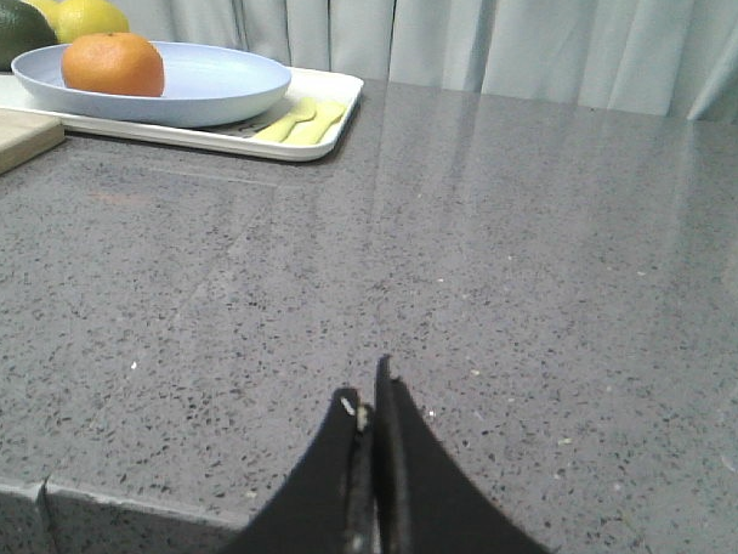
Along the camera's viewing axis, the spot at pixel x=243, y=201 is 373 millimeters out.
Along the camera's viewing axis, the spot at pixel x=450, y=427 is 221 millimeters out.
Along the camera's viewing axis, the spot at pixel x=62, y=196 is 353 millimeters out.
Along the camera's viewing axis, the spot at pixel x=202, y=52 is 608 millimeters out.
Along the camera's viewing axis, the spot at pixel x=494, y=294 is 306 millimeters out.
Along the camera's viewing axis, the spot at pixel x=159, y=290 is 278 millimeters out.
